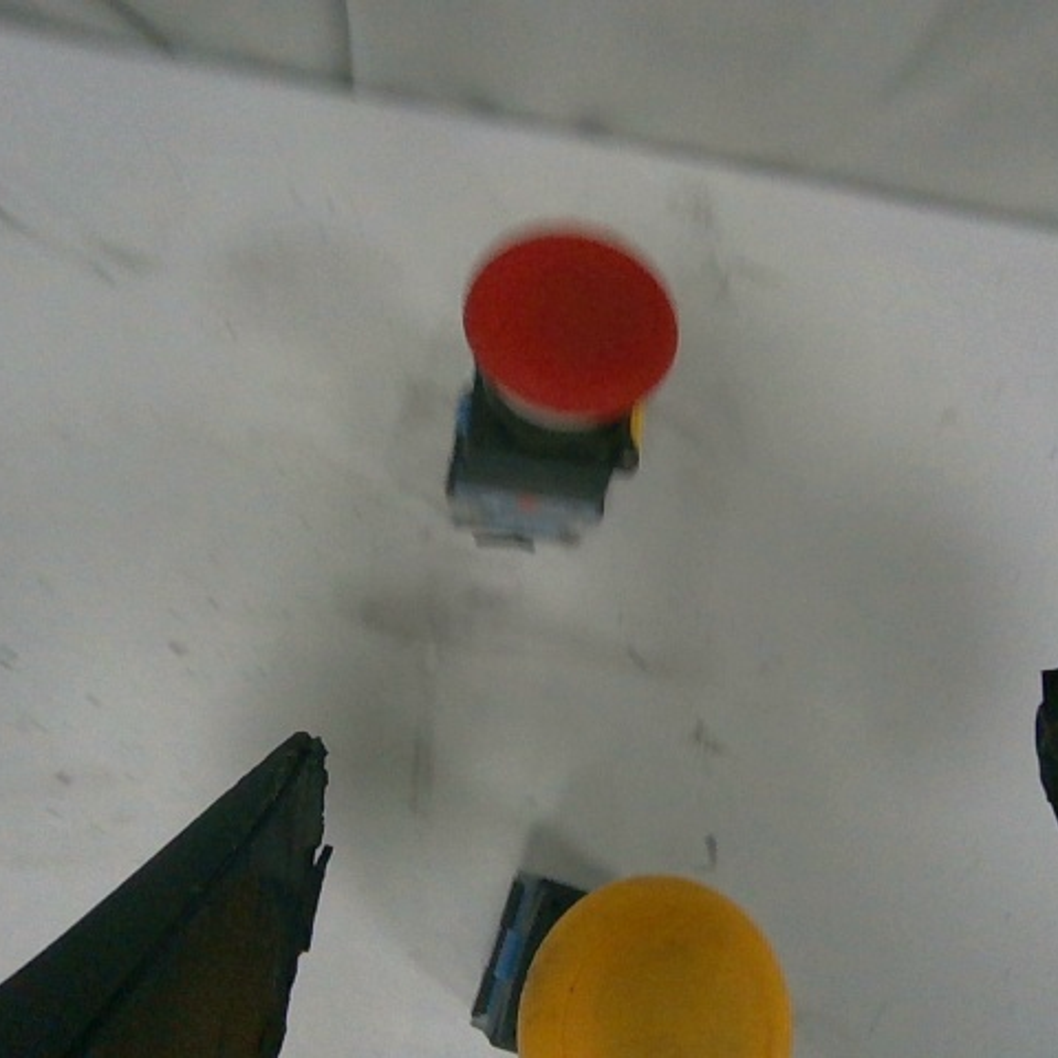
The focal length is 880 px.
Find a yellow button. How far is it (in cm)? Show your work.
Location: (644, 970)
Endpoints: (532, 966), (779, 966)
Size in pixels = 779 - 532 = 247 px
Actual size: about 3.4 cm
Depth = focal length * actual size / size in pixels = 880 * 3.4 / 247 = 12.1 cm
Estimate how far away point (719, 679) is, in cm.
21.3
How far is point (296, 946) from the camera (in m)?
0.092
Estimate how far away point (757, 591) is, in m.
0.223
